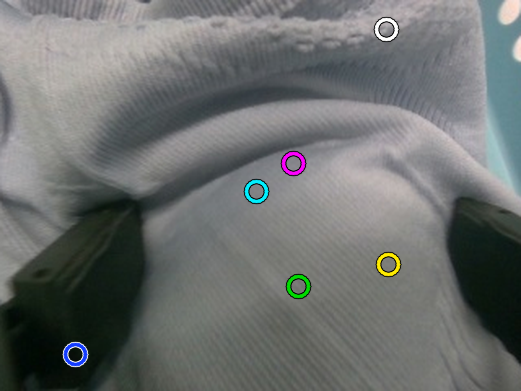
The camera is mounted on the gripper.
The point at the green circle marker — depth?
approximately 0.078 meters
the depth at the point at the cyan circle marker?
approximately 0.087 meters
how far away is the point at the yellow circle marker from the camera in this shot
approximately 0.082 meters
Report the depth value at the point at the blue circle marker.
approximately 0.062 meters
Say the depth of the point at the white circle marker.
approximately 0.081 meters
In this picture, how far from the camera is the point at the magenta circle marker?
approximately 0.088 meters
